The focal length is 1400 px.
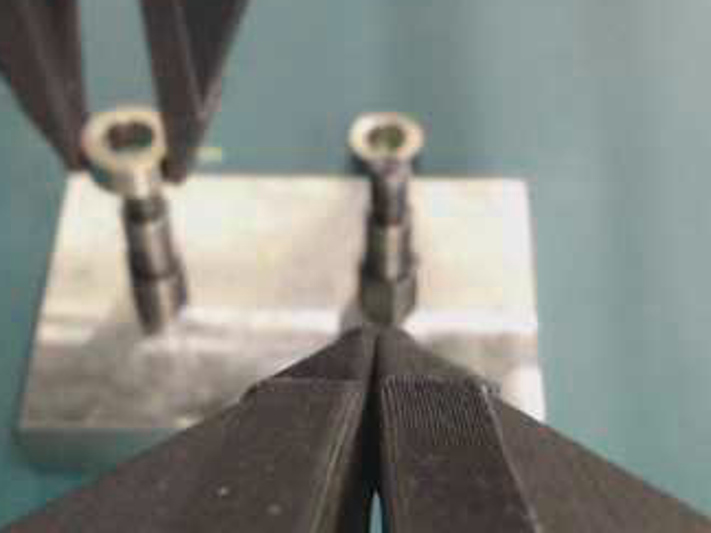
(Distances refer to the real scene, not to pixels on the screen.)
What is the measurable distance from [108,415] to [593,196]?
0.175m

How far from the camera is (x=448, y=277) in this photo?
16.36 inches

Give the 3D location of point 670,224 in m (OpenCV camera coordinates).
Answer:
(0.101, -0.013, 0.447)

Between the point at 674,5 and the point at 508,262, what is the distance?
15.8 cm

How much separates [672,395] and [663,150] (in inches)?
4.05

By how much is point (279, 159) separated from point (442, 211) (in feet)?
0.214

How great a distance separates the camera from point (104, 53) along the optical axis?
0.504 m

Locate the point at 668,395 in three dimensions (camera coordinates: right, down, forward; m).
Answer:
(0.091, 0.038, 0.402)

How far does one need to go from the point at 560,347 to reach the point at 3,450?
0.535 feet

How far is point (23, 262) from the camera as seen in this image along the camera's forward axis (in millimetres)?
439

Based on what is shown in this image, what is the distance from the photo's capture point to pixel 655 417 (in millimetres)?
396

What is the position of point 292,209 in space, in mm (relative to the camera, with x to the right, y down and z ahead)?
(-19, -18, 431)

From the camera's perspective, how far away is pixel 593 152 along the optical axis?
0.469m

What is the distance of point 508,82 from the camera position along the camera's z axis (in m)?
0.492

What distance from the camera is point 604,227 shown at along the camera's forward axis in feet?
1.464

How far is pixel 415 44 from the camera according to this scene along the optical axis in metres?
0.507

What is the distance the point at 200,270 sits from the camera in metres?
0.415

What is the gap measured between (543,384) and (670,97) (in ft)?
0.447
